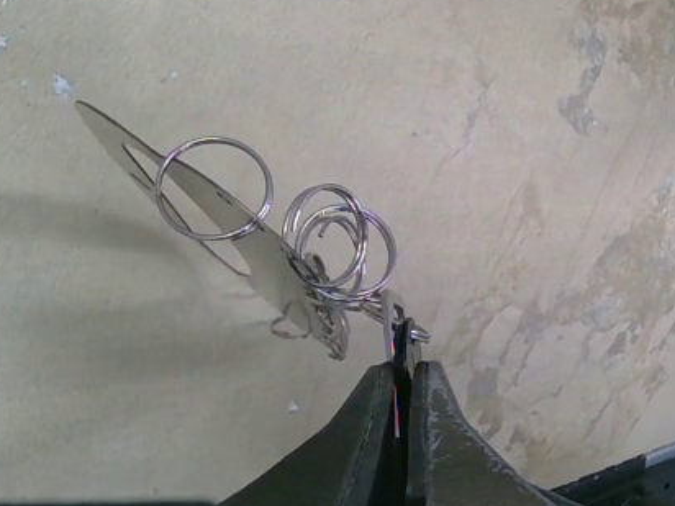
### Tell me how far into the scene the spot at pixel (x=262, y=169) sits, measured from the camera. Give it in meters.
0.297 meters

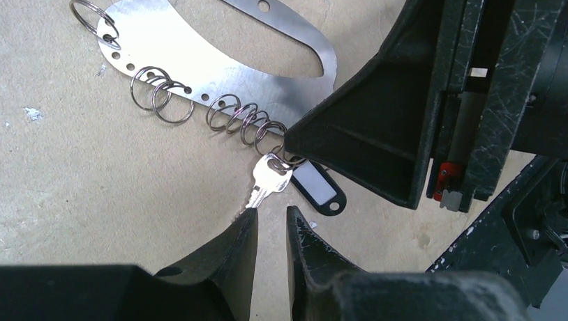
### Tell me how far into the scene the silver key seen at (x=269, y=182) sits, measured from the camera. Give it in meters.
0.188 meters

